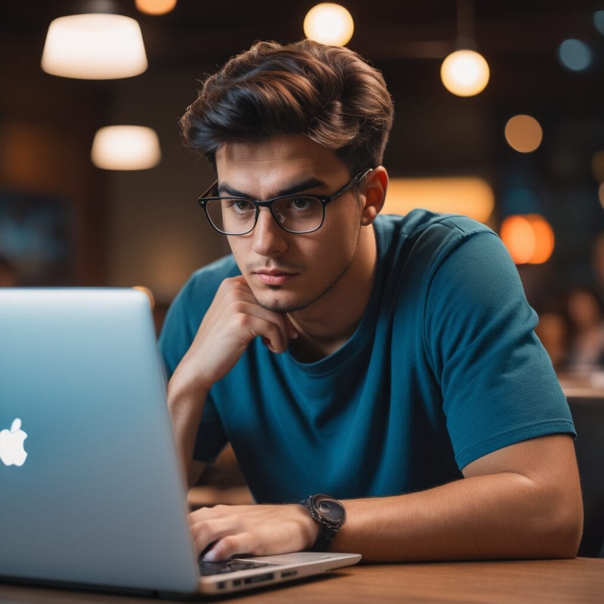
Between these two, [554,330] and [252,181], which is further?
[554,330]

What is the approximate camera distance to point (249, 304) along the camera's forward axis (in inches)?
62.9

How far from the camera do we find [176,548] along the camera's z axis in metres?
0.86

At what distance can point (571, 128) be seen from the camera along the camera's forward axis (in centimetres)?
841

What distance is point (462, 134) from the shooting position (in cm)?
838

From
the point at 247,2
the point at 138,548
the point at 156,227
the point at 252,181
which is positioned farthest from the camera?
the point at 156,227

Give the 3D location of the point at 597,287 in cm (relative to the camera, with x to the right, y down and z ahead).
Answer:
(282, -14, 833)

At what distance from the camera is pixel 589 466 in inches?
59.9

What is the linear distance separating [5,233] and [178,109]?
2.17m

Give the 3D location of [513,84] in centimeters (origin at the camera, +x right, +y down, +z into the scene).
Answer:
(202, -208, 832)

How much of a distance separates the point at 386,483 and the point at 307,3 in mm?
5800

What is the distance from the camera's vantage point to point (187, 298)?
1.87m

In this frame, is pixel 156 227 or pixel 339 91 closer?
pixel 339 91

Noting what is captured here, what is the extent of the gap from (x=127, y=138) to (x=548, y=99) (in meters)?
4.44

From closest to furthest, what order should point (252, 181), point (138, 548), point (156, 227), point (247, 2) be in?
point (138, 548) < point (252, 181) < point (247, 2) < point (156, 227)

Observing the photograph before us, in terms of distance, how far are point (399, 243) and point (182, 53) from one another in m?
6.95

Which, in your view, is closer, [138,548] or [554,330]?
[138,548]

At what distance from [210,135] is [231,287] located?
30 centimetres

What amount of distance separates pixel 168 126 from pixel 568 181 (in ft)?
12.8

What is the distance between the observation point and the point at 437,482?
1607mm

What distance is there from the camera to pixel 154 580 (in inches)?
34.7

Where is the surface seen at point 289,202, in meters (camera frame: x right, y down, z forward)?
(-0.02, -0.17, 1.45)

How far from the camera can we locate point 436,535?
1134 mm
